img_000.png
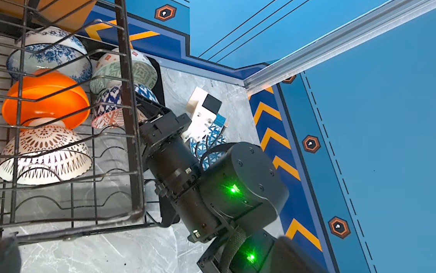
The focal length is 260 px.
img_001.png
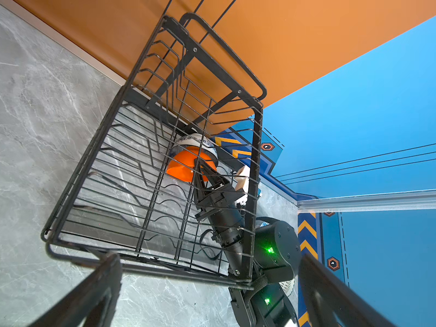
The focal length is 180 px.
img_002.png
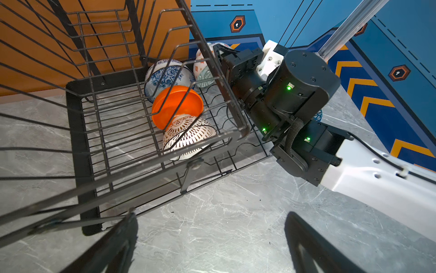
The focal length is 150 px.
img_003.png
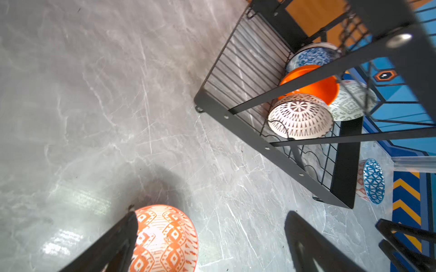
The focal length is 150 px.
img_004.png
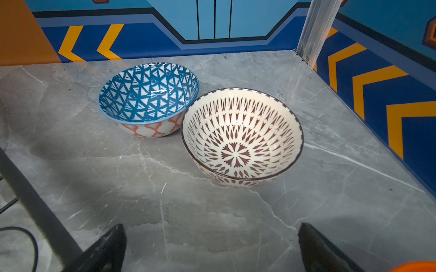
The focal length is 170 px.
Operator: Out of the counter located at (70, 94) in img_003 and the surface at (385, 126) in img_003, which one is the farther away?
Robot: The surface at (385, 126) in img_003 is the more distant one.
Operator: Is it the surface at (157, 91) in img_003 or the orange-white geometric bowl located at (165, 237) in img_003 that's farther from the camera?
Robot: The surface at (157, 91) in img_003 sits farther back.
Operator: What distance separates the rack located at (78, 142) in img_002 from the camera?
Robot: Estimated at 295 millimetres.
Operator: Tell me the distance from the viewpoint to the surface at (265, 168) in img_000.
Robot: Its depth is about 286 millimetres.
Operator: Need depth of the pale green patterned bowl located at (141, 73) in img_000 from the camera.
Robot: Estimated at 408 millimetres.
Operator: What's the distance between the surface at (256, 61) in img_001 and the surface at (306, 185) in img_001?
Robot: Best guess: 557 millimetres.
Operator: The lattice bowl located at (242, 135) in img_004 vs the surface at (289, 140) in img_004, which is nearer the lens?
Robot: The surface at (289, 140) in img_004 is nearer the lens.
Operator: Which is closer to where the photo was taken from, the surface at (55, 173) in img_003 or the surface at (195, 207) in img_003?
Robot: Should be the surface at (55, 173) in img_003.
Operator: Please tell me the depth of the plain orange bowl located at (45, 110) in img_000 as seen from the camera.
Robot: Close to 300 millimetres.
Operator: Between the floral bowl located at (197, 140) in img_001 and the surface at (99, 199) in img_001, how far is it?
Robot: ~221 millimetres
